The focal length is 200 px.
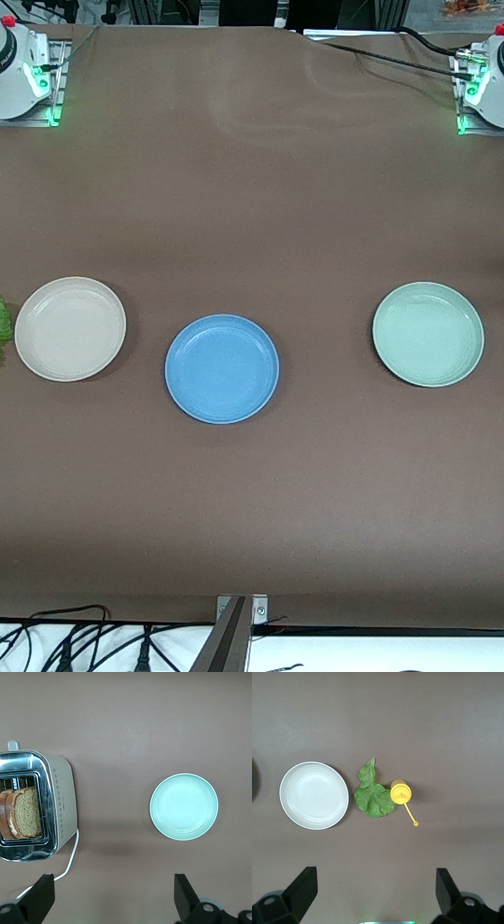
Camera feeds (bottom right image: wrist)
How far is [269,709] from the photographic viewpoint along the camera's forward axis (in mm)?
582

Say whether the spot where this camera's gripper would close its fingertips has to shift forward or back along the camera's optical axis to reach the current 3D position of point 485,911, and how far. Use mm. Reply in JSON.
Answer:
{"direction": "back", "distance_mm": 65}

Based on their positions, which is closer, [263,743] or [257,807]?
[263,743]

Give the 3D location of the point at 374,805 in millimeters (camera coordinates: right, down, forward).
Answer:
(-8, 21, 591)

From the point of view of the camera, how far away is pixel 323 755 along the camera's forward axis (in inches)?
23.41

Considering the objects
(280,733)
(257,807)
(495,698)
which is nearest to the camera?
(495,698)

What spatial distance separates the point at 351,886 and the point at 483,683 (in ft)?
2.34

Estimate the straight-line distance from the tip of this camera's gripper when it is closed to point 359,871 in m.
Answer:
0.52

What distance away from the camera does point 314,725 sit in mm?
581

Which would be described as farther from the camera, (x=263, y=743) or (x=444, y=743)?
(x=263, y=743)

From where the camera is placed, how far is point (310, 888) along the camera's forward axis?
14.1cm

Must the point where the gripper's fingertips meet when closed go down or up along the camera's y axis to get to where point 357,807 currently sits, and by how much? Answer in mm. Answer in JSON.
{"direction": "up", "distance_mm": 31}

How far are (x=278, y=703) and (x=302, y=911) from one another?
0.60 metres

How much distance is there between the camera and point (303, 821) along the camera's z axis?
0.62m

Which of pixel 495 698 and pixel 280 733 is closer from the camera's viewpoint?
pixel 495 698

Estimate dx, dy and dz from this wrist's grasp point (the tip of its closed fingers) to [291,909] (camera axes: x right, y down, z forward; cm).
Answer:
(-4.9, 0.2, -4.8)

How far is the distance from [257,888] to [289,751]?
0.47 m

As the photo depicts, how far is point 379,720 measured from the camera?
56.4cm

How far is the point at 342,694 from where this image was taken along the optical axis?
22.01 inches

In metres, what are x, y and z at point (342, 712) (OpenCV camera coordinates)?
(-0.099, -0.236, 0.568)

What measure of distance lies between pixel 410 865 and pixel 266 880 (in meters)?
0.47

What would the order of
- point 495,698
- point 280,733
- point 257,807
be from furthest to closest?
point 257,807 → point 280,733 → point 495,698

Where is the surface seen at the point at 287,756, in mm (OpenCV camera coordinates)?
(-260, -120, 602)

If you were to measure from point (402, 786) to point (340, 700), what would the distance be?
0.31 m

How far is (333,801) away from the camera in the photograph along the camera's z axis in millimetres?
610

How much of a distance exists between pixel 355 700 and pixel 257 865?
0.60 meters

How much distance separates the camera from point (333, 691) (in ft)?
1.83
